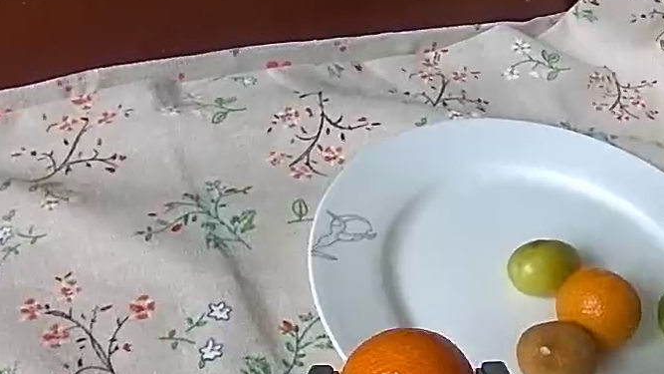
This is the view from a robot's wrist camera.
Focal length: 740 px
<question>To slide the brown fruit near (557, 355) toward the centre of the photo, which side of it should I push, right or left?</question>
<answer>right</answer>
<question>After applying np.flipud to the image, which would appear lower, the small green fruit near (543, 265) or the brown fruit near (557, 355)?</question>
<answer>the small green fruit</answer>
